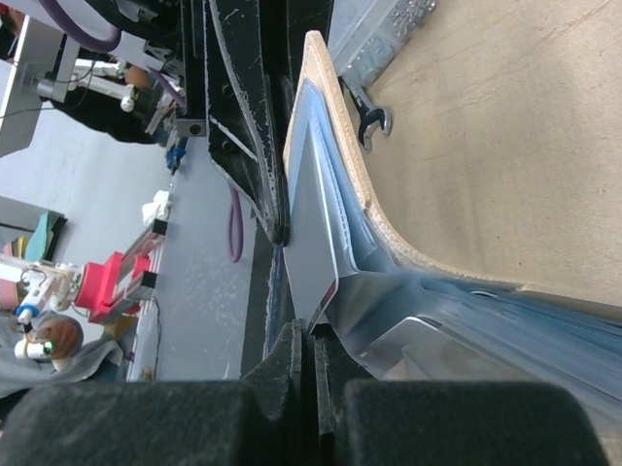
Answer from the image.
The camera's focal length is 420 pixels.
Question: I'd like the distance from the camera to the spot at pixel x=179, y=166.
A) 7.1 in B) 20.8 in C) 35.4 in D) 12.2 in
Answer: C

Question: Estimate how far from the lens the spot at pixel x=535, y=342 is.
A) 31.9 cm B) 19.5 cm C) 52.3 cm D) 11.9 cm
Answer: D

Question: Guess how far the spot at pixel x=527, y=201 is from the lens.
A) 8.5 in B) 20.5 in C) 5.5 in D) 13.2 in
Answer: A

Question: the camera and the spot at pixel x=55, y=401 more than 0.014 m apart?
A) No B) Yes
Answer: B

